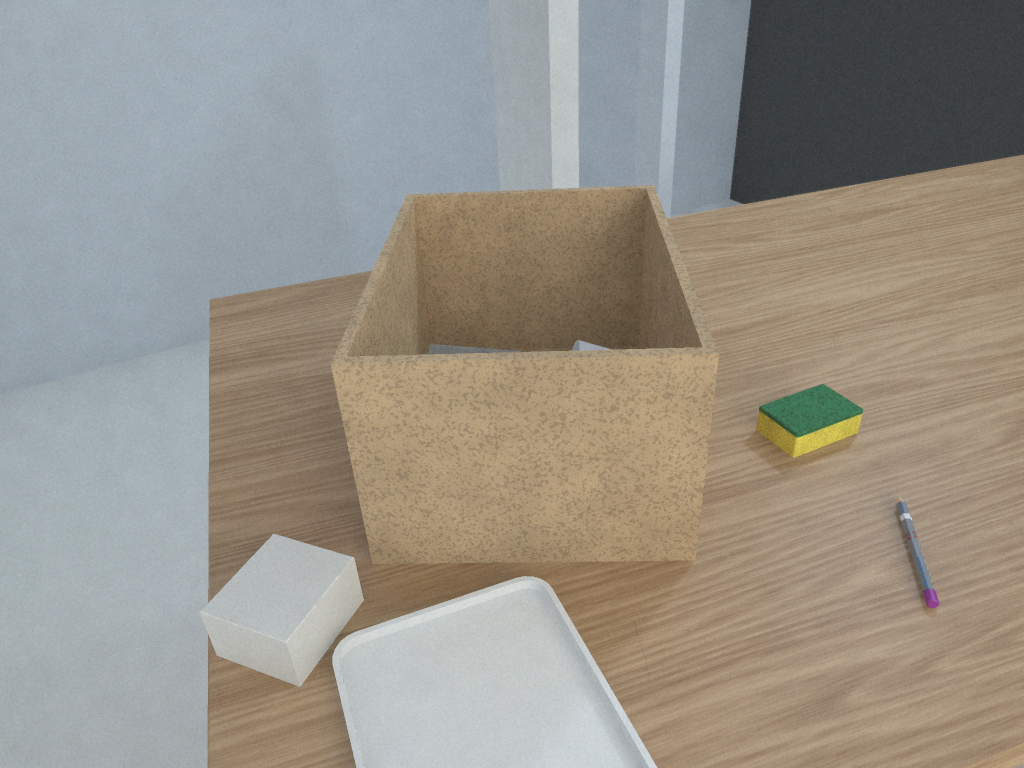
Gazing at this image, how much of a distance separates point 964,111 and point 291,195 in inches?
97.52

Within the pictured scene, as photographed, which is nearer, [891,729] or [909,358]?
[891,729]

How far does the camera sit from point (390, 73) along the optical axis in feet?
9.167

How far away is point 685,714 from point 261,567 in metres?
0.361

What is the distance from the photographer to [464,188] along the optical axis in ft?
10.354

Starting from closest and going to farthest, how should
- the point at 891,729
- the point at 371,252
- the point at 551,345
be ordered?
the point at 891,729 < the point at 551,345 < the point at 371,252

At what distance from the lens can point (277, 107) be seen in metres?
2.658

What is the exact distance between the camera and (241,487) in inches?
32.13

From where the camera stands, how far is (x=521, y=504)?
2.183 ft

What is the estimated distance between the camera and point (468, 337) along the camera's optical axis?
1.023 m

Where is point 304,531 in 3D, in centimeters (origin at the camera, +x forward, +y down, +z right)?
(75.3, 14.7, -20.6)

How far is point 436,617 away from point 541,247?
0.488 metres

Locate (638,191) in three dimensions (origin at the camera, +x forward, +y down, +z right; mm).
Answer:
(907, -230, 151)

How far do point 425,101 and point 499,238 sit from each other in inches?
85.92

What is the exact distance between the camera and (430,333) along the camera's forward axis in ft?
3.336

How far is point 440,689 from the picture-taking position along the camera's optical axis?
591 mm

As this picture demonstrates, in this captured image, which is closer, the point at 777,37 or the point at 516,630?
the point at 516,630

